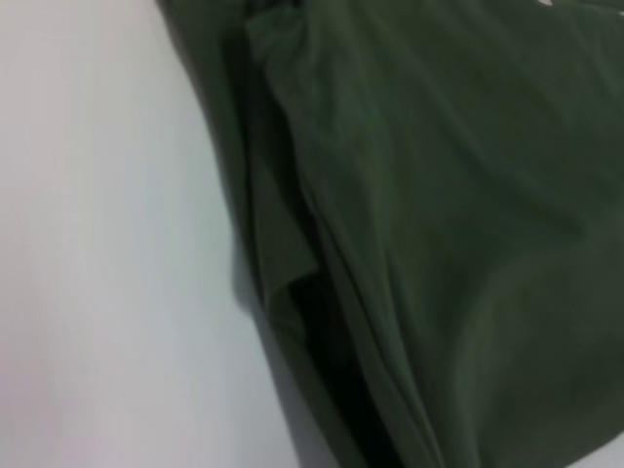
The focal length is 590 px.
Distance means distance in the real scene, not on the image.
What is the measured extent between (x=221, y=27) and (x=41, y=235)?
0.105 metres

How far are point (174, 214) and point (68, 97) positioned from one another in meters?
0.051

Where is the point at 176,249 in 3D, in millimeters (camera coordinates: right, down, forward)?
(-43, 4, 198)

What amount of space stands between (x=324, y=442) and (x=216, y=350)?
0.160ft

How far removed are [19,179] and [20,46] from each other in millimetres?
47

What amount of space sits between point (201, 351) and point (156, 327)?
0.64 inches

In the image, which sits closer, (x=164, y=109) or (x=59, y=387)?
(x=59, y=387)

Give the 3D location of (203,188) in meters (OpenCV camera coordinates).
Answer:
(-0.036, -0.017, 0.209)

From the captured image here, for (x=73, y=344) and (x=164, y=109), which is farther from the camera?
(x=164, y=109)

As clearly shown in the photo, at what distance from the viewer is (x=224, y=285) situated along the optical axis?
0.202 metres

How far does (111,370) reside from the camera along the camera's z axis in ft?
0.582

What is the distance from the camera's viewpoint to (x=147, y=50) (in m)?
0.215

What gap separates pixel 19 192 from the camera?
0.181m

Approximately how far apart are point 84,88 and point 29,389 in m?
0.098

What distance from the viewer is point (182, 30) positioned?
0.223m

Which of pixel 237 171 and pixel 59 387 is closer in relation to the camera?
pixel 59 387

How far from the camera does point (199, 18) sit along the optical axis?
22.7 centimetres

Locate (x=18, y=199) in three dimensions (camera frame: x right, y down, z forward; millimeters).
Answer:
(-86, -12, 180)

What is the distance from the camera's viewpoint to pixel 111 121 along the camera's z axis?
20.1 cm

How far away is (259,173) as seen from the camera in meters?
0.215

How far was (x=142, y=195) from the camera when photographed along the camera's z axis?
0.650 ft
